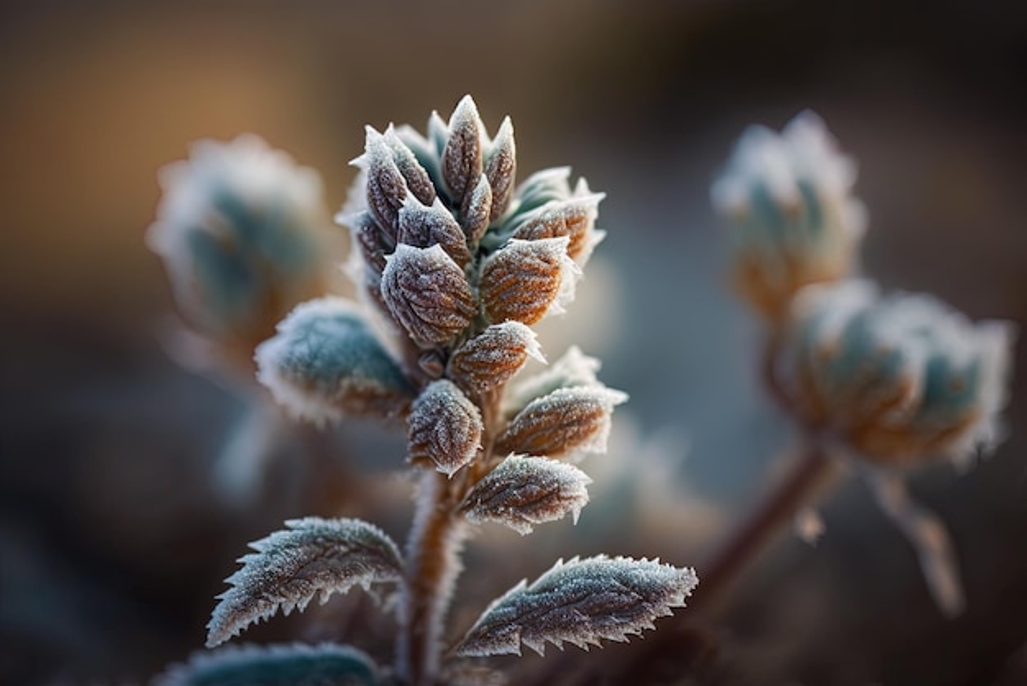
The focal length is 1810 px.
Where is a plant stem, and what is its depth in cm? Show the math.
Position in the image: (763, 524)
Opposite edges: (691, 606), (826, 455)
Apparent size = sqrt((826 - 691)^2 + (606 - 455)^2) = 203 px
Physical size: about 2.0 cm
Depth = focal length * physical size / apparent size = 1810 * 2.0 / 203 = 17.8 cm
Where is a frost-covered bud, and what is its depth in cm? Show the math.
Position in the image: (896, 373)
Opposite edges: (788, 337), (1003, 407)
Apparent size = sqrt((1003 - 788)^2 + (407 - 337)^2) = 226 px
Physical size: about 2.1 cm
Depth = focal length * physical size / apparent size = 1810 * 2.1 / 226 = 16.8 cm
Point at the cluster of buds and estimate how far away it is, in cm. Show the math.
Position in the image: (240, 242)
Opposite edges: (238, 137), (243, 368)
Apparent size = sqrt((243 - 238)^2 + (368 - 137)^2) = 231 px
Physical size: about 2.2 cm
Depth = focal length * physical size / apparent size = 1810 * 2.2 / 231 = 17.2 cm
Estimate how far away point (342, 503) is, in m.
0.18
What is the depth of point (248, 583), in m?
0.13
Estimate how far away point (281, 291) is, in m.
0.17
